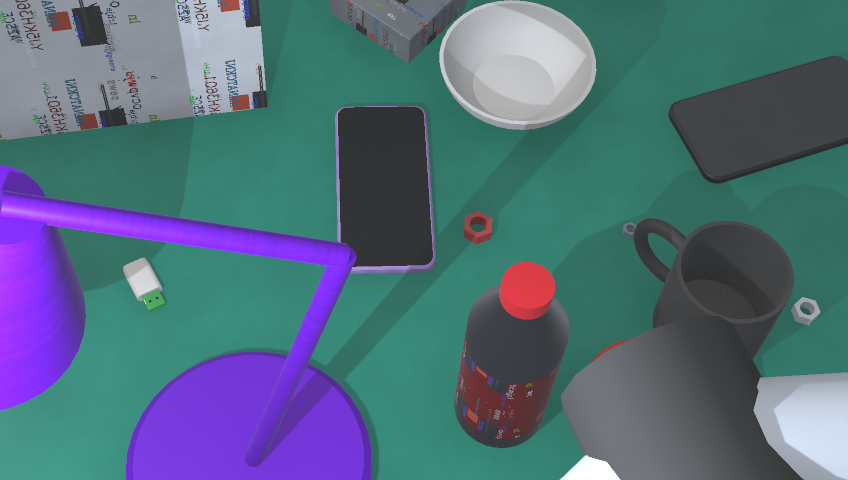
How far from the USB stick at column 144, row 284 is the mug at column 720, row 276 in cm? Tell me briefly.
Somewhere around 39.8 cm.

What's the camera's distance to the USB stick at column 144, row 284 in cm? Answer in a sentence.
It's roughly 91.0 cm from the lens.

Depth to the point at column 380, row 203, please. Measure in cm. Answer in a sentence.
I'd say 95.5 cm.

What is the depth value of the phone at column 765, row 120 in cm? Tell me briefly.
Roughly 101.0 cm from the viewpoint.

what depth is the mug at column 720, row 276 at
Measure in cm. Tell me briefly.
Roughly 93.3 cm.

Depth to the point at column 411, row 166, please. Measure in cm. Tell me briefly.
Looks like 97.2 cm.

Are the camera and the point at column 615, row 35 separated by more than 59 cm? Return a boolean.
True

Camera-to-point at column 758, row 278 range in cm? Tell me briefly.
About 90.7 cm from the camera.

